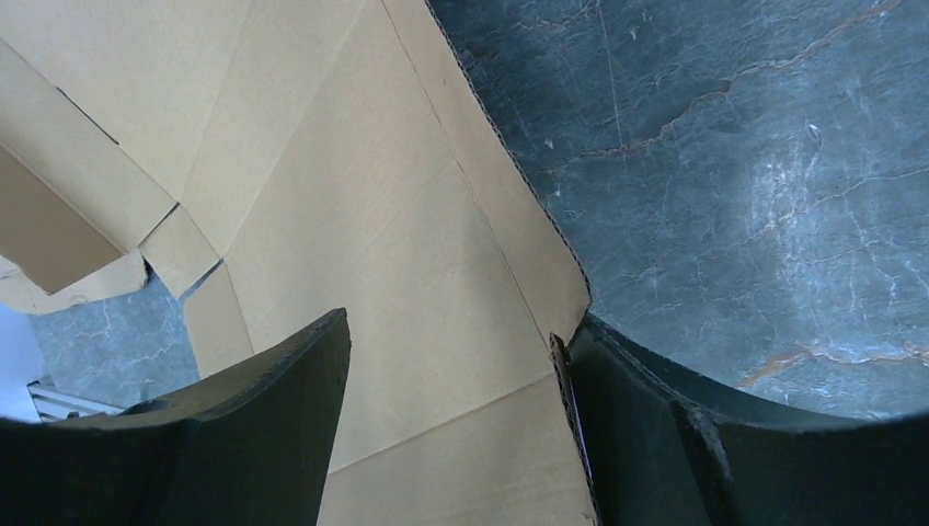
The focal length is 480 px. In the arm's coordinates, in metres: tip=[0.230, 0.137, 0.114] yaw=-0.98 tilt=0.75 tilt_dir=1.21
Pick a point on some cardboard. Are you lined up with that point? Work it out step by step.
Cardboard: pixel (121, 278)
Going straight down, the gripper lands at: (559, 242)
Offset right in the picture: about -0.412 m
Offset up in the picture: about -0.081 m
Picture right, in the arm's axes = (cos(yaw), sin(yaw)) = (cos(-0.98), sin(-0.98)) = (0.557, -0.830)
Picture up, in the arm's axes = (-sin(yaw), cos(yaw)) = (0.830, 0.557)
Move = offset right * picture right + offset up * picture up = -0.412 * (0.557, -0.830) + (-0.081) * (0.830, 0.557) = (-0.297, 0.297) m
Goal = tip + move = (0.230, 0.137) + (-0.297, 0.297) = (-0.067, 0.434) m
Distance to move = sqrt((-0.297)^2 + 0.297^2) = 0.420 m
Lined up (within 0.02 m)? 0.420 >= 0.02, so no
